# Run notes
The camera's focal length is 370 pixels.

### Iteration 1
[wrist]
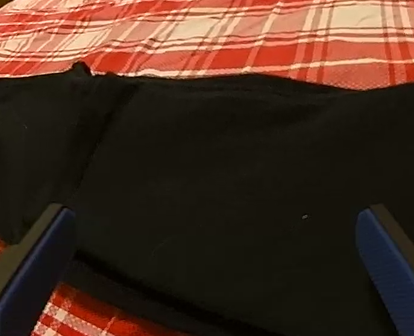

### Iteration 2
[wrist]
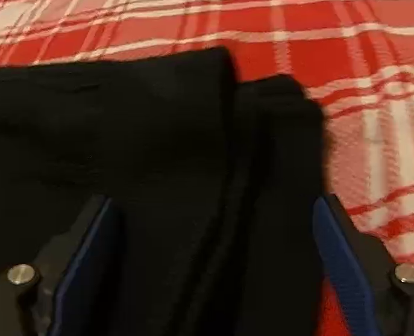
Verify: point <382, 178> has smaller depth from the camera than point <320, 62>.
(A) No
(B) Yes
B

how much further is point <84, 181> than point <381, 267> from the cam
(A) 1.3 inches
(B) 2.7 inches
B

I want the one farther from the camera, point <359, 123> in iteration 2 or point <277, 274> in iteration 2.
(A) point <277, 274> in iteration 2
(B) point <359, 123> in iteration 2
B

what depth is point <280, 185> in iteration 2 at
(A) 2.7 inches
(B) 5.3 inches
B

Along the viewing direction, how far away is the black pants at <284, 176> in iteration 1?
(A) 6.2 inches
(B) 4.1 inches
A

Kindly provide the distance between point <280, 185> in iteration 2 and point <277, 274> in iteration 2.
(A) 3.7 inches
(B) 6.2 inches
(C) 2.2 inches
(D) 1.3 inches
D

